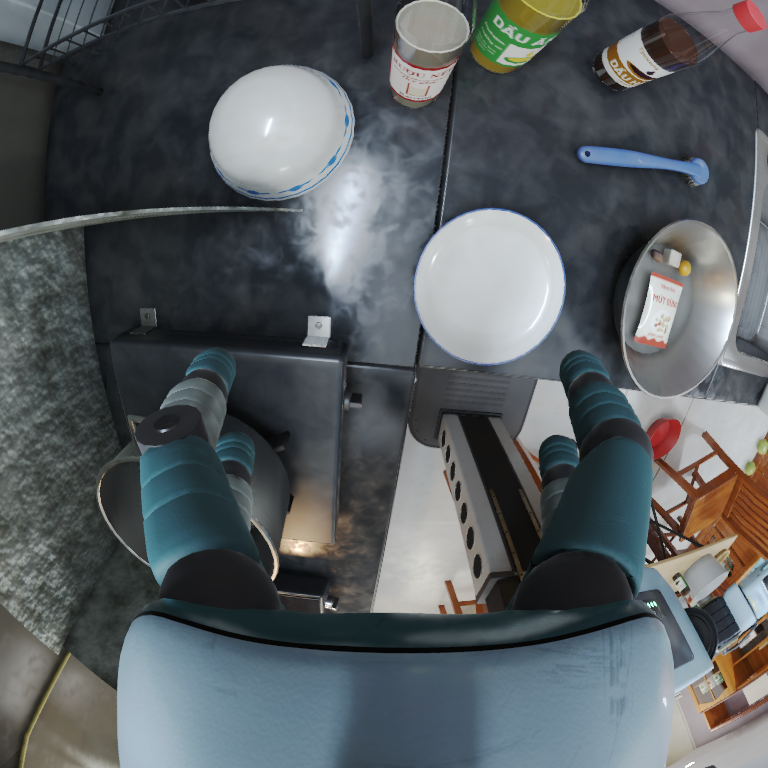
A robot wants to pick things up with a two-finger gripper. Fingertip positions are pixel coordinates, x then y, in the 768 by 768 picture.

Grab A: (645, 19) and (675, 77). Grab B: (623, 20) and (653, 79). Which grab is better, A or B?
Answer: A

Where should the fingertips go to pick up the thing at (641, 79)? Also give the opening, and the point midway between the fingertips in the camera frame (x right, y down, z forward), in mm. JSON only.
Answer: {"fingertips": [[642, 17], [682, 79]], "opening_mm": 85, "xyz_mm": [313, -376, 169]}

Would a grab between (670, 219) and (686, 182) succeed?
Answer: No

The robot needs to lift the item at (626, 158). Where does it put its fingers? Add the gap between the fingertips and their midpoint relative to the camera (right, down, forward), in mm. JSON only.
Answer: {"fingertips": [[643, 149], [645, 176]], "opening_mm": 41, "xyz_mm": [367, -310, 331]}

